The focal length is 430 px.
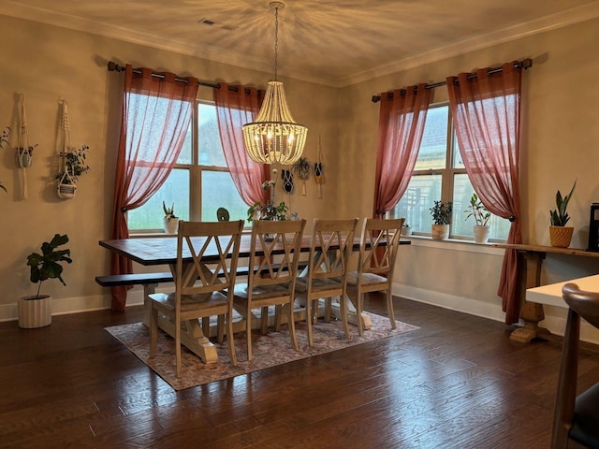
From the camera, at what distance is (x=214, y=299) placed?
9.62ft

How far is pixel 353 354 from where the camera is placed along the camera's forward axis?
3.21m

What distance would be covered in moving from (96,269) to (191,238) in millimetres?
1270

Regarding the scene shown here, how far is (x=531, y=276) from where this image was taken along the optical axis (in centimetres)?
370

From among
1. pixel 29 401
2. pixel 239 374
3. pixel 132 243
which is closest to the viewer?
pixel 29 401

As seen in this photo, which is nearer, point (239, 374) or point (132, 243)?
point (239, 374)

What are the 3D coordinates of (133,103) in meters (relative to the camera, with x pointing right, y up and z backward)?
(-1.68, 1.23, -4.35)

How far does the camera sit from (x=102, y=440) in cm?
200

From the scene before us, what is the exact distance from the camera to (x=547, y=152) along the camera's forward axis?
12.6ft

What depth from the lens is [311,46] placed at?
15.2 feet

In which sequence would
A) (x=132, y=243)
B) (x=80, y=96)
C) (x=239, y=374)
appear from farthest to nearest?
(x=80, y=96)
(x=132, y=243)
(x=239, y=374)

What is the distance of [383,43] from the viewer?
454cm

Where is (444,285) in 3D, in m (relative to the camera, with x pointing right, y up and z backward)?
(1.59, -0.67, -4.71)

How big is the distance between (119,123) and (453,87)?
3.44 metres

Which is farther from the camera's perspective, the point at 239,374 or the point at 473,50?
the point at 473,50

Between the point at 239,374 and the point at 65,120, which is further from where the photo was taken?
the point at 65,120

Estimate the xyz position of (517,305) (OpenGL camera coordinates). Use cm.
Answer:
(198, -74, -391)

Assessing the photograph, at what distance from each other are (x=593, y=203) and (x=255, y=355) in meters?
2.98

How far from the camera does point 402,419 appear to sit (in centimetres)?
226

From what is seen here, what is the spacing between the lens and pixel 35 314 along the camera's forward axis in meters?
3.63

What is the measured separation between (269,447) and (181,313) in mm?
1073

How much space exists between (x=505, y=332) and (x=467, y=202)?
140 centimetres

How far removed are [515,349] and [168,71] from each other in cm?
426
